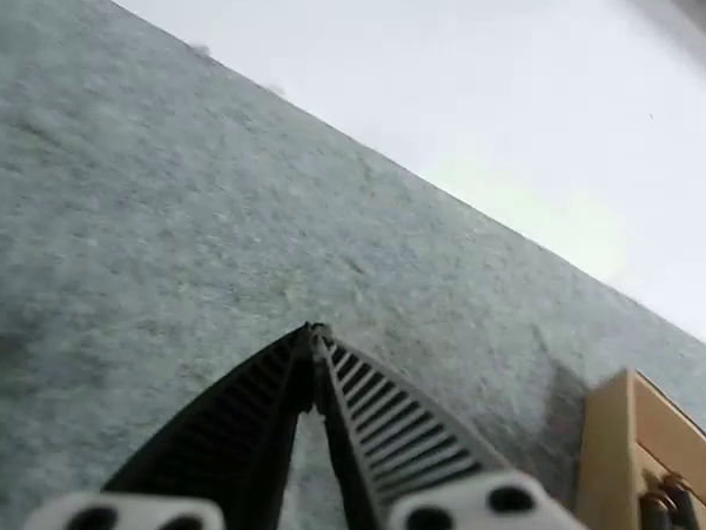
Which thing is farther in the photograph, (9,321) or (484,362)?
(484,362)

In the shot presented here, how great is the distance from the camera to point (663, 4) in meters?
0.403

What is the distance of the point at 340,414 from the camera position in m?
0.102

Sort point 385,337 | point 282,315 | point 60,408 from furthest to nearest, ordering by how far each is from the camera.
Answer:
point 385,337 > point 282,315 > point 60,408

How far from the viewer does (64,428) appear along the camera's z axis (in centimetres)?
18.4

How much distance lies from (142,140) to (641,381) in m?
0.363

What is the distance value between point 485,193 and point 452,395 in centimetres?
24.7

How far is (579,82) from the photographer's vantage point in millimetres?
438

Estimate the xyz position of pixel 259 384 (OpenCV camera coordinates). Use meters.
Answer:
(-0.019, 0.025, 0.108)

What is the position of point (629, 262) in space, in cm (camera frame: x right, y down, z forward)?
(29.3, -0.2, 56.9)

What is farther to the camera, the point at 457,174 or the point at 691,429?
the point at 457,174

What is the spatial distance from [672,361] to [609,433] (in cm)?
26.2

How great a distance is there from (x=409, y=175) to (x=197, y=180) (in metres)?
0.220

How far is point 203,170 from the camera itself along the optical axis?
12.46 inches

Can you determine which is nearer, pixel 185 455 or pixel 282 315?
pixel 185 455

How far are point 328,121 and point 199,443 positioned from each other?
389 mm

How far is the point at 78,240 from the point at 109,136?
0.080 metres

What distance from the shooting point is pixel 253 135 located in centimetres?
37.2

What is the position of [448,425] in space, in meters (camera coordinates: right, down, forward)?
(0.017, 0.029, 0.094)

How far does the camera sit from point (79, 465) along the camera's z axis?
0.587 feet

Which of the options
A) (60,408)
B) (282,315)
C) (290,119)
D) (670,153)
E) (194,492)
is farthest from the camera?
(670,153)

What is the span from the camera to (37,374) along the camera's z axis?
0.190 m

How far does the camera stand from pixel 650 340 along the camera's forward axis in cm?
54.9
